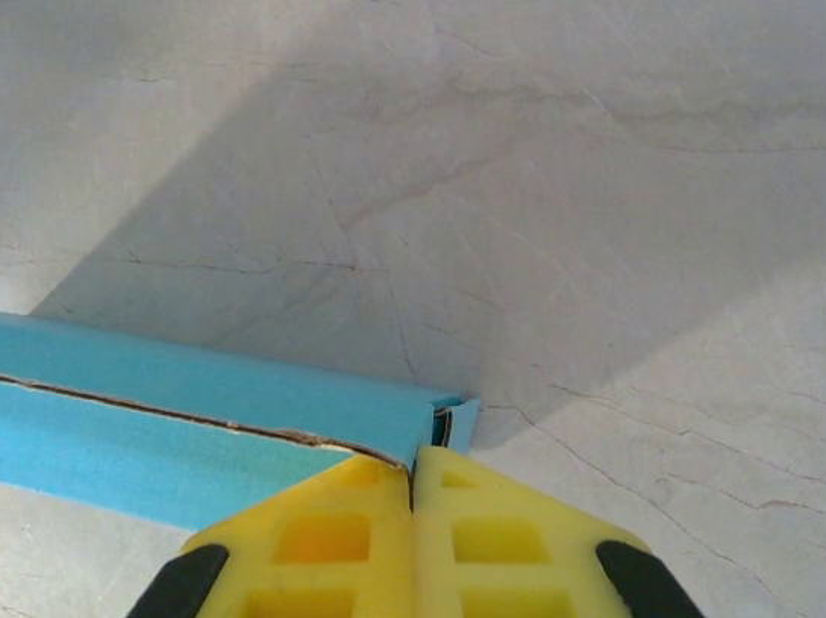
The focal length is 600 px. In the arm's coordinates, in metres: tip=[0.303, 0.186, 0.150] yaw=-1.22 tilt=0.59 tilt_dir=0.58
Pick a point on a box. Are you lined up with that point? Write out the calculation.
Box: pixel (106, 421)
Spot straight below the gripper: (462, 389)
Gap right in the image: about -0.059 m
Gap up in the image: about 0.007 m (measured parallel to the ground, though from here the point appears below the landing spot)
Image right, in the arm's axes = (cos(yaw), sin(yaw)) = (cos(-1.22), sin(-1.22)) = (0.344, -0.939)
Image up, in the arm's axes = (-sin(yaw), cos(yaw)) = (0.939, 0.344)
Move = gap right * image right + gap up * image up = -0.059 * (0.344, -0.939) + 0.007 * (0.939, 0.344) = (-0.014, 0.058) m
Target = tip + move = (0.303, 0.186) + (-0.014, 0.058) = (0.289, 0.244) m
Distance to move = sqrt((-0.014)^2 + 0.058^2) = 0.060 m
Lined up (within 0.02 m)? 0.060 >= 0.02, so no
